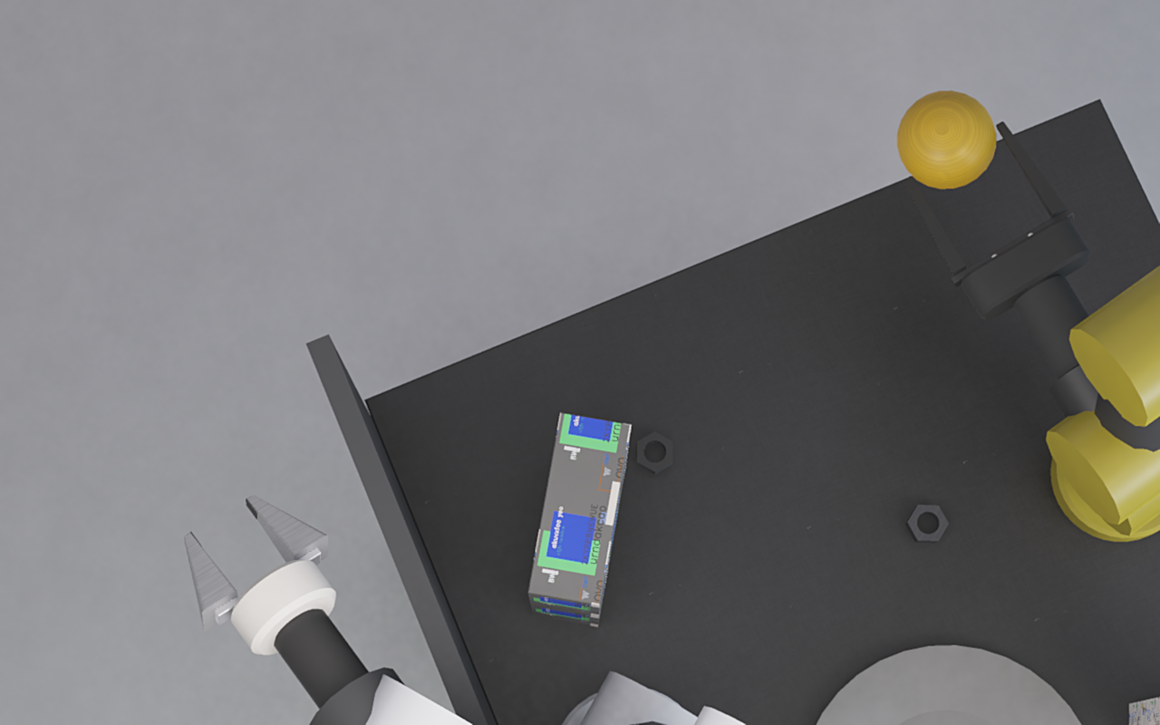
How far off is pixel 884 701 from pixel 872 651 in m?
0.048

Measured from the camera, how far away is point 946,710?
213.7 cm

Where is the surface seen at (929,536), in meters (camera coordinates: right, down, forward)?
(0.313, 0.156, 2.153)

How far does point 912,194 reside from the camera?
79.13 inches

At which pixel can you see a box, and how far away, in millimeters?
(578, 519), 1954 millimeters

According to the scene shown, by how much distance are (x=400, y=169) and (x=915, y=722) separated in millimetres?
1277

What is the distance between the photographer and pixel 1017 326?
220.7 cm

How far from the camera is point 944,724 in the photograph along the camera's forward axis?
2134 millimetres

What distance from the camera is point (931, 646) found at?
2.132m

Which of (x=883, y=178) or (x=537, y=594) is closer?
(x=537, y=594)

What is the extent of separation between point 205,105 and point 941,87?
96.8cm

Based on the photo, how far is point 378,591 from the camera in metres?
3.041

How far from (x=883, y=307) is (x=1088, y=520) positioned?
268mm

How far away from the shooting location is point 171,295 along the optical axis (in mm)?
3113

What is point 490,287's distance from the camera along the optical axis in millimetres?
3115

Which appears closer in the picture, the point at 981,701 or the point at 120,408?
the point at 981,701

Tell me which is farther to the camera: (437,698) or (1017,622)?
(437,698)

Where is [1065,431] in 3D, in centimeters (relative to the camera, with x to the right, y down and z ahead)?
(38.7, 5.5, 191.9)
